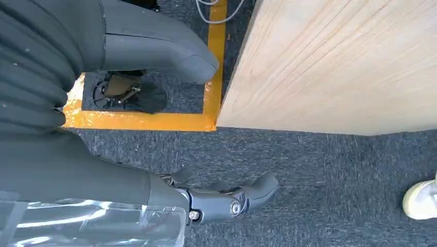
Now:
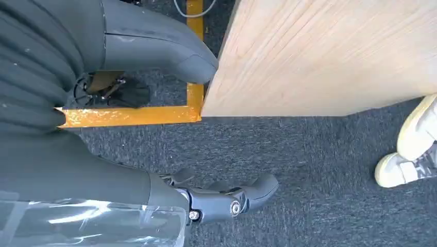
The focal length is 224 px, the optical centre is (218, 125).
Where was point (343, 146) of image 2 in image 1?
[368, 168]
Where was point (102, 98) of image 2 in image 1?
[119, 102]
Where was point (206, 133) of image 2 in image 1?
[220, 143]
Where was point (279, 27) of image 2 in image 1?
[299, 51]
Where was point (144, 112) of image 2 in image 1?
[159, 118]
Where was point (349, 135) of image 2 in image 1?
[375, 157]
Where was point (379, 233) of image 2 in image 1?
out of view
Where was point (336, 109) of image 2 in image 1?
[362, 129]
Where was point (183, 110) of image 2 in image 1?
[198, 119]
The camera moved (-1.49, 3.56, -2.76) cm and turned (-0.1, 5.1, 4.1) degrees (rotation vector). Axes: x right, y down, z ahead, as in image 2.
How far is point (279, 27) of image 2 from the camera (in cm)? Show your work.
Match in image 1: (299, 51)
Lens distortion: small
Without the rotation = (299, 51) rotated by (0.1, -5.1, -4.1) degrees = (272, 48)
Disparity in y = 48 - 27 = 21 px
Pixels from centre = 48 - 125 = -77 px
Depth = (focal length · move down - pixels from centre · move ahead) / disparity = (224 · 3.56 - (-77) · (-2.76)) / 21 = (797.44 - 212.52) / 21 = 584.92 / 21 = 27.9 cm
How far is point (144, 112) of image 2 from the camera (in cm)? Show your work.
Match in image 1: (159, 118)
Lens distortion: small
Without the rotation = (159, 118) rotated by (0.1, -5.1, -4.1) degrees = (137, 122)
Disparity in y = 122 - 112 = 10 px
Pixels from centre = 122 - 125 = -3 px
Depth = (focal length · move down - pixels from centre · move ahead) / disparity = (224 · 3.56 - (-3) · (-2.76)) / 10 = (797.44 - 8.28) / 10 = 789.16 / 10 = 78.9 cm
